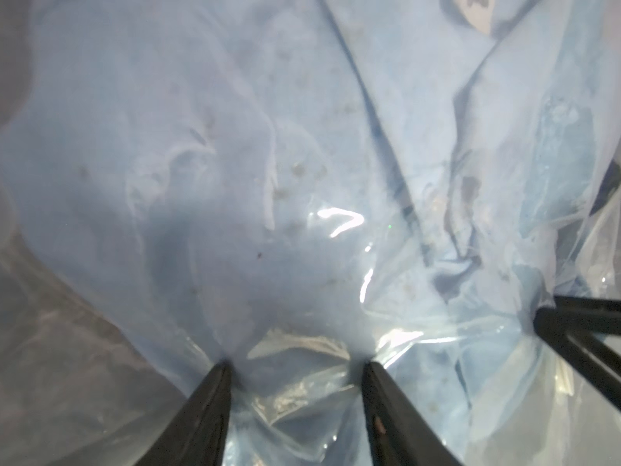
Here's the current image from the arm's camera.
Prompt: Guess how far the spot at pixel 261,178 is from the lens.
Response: roughly 71 mm

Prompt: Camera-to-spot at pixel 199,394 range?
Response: roughly 74 mm

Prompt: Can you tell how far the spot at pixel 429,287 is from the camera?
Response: roughly 103 mm

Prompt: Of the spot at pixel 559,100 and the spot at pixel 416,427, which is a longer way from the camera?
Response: the spot at pixel 559,100

